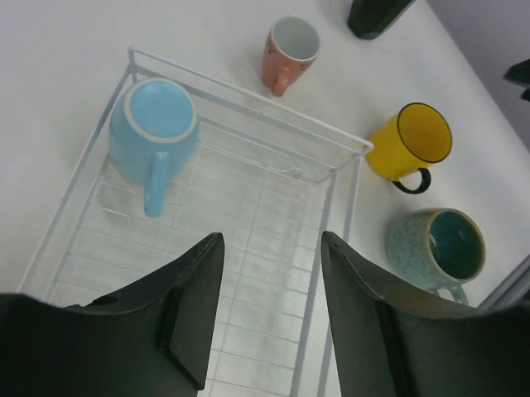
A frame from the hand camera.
how far is the hand from the teal-green cup at the finger tips
Answer in a sentence.
Answer:
It's 307 mm.
Project the fingertip-to-yellow mug vector onto the approach axis: how long is it? Tell me briefly.
Answer:
Looks like 304 mm.
What's the left-right separation from the fingertips to the yellow mug? Tell me briefly.
Answer:
215 mm to the right or so.
